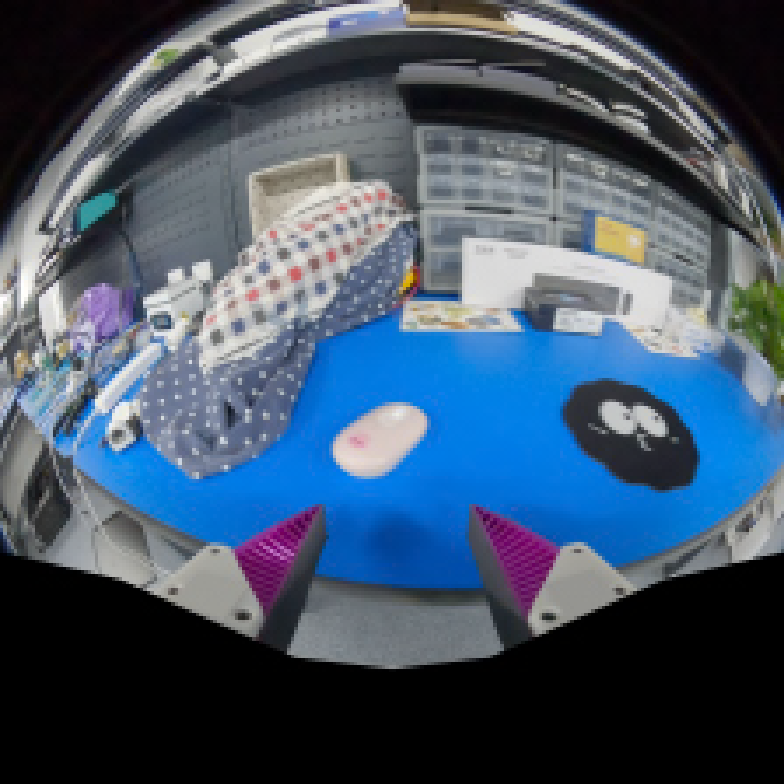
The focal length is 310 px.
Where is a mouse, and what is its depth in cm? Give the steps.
Location: (372, 446)
Endpoints: (362, 420), (402, 460)
Span in the image = √((402 − 362)² + (460 − 420)²) = 57 px
Actual span ≈ 5.2 cm
Distance = focal length × actual span ÷ span in the image = 310 × 5.2 ÷ 57 = 28.3 cm
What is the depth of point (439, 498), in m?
0.24
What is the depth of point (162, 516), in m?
0.22
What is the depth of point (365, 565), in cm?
19.7
